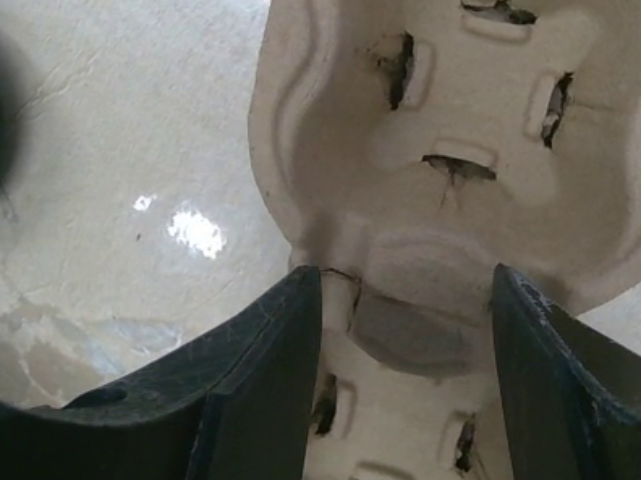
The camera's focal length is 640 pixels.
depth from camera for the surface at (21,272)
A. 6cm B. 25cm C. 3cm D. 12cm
B. 25cm
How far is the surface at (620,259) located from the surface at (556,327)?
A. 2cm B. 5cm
B. 5cm
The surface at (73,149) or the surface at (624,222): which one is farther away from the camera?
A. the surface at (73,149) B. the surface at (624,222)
A. the surface at (73,149)
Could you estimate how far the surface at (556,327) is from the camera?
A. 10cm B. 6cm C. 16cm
A. 10cm
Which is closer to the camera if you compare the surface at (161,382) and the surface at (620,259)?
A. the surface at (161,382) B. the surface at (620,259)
A. the surface at (161,382)
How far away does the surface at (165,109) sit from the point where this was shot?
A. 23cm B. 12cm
A. 23cm
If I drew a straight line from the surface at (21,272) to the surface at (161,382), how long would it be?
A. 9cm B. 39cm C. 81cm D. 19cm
D. 19cm
